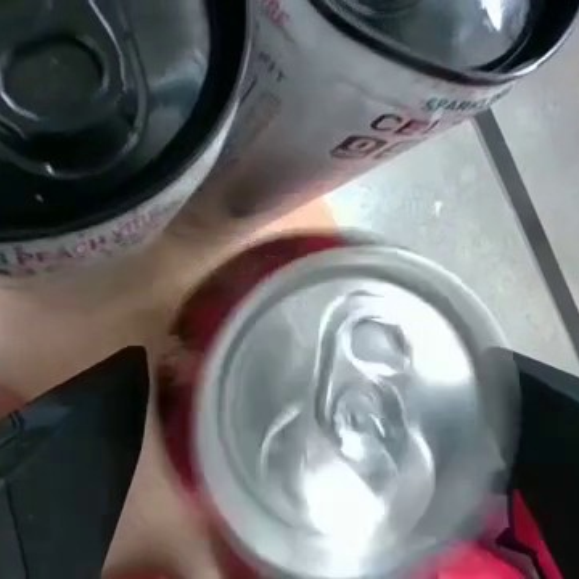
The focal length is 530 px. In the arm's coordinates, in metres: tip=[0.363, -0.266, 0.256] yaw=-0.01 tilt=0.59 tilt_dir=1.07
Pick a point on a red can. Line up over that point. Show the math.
Red can: pixel (348, 401)
Going straight down, the gripper lands at: (328, 374)
Gap right in the picture ~ -0.011 m, ignoring height (the point only appears right of the landing spot because of the viewpoint)
Gap up in the picture ~ -0.004 m
Picture right, in the arm's axes = (cos(yaw), sin(yaw)) = (cos(-0.01), sin(-0.01)) = (1.000, -0.010)
Picture up, in the arm's axes = (-sin(yaw), cos(yaw)) = (0.010, 1.000)
Move = gap right * picture right + gap up * picture up = -0.011 * (1.000, -0.010) + (-0.004) * (0.010, 1.000) = (-0.011, -0.004) m
New position = tip + move = (0.363, -0.266) + (-0.011, -0.004) = (0.352, -0.270) m
Distance to move = sqrt((-0.011)**2 + (-0.004)**2) = 0.012 m
Lined up to begin with (within 0.02 m)? 0.012 < 0.02, so yes
